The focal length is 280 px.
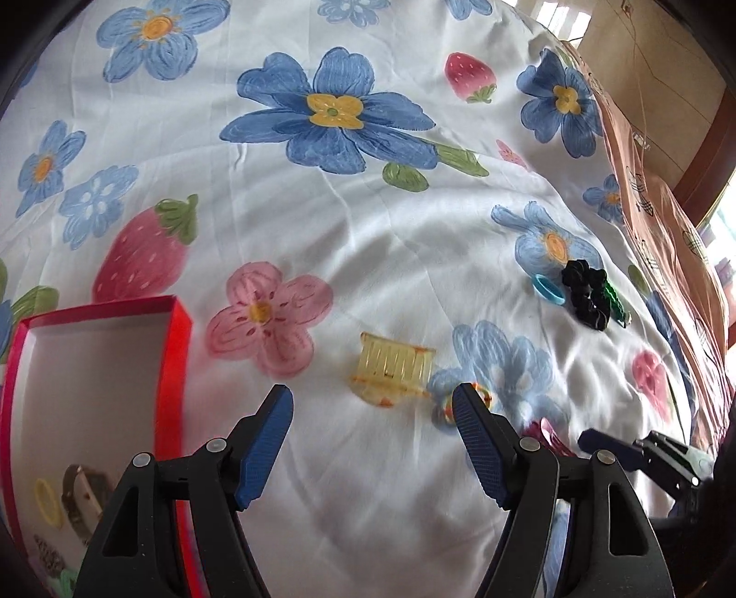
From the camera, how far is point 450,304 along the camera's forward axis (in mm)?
189

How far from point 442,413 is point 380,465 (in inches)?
1.81

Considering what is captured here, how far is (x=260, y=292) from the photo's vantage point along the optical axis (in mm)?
170

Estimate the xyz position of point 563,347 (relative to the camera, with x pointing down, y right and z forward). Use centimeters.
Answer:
(2.7, 15.5, 19.3)

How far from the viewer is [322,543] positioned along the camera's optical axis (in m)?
0.103

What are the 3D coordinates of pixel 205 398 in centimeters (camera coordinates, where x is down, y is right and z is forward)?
(4.5, -9.1, 13.2)

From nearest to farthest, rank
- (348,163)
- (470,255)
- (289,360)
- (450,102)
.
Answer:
(289,360), (470,255), (348,163), (450,102)

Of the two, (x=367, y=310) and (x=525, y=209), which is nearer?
(x=367, y=310)

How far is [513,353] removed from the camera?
0.182m

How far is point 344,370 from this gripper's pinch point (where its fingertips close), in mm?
30

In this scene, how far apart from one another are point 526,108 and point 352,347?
23.53 inches

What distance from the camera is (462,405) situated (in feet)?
0.343

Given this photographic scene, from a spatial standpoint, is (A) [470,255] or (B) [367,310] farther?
(A) [470,255]

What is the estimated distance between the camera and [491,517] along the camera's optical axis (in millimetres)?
119

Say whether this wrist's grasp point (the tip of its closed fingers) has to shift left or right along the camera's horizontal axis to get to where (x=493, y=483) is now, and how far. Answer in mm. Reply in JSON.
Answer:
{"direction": "right", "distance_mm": 36}

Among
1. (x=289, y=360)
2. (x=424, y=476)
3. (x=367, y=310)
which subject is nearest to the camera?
(x=424, y=476)

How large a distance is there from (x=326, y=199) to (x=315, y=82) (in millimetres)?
239

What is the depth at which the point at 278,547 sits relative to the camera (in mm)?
97

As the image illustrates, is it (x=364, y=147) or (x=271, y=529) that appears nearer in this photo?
(x=271, y=529)

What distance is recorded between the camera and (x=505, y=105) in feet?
1.305

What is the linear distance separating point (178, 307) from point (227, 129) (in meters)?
0.251

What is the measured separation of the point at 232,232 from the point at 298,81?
26.8 centimetres

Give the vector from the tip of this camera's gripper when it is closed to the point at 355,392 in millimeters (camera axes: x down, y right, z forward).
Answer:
(7, -9, 20)

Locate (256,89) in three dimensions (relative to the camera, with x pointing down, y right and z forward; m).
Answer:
(-0.293, -0.150, 0.258)

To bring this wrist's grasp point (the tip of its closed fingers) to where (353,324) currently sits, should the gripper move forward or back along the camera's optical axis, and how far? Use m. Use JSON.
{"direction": "forward", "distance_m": 0.039}

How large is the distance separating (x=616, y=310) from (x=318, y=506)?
34.4 centimetres

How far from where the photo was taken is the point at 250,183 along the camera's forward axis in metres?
0.214
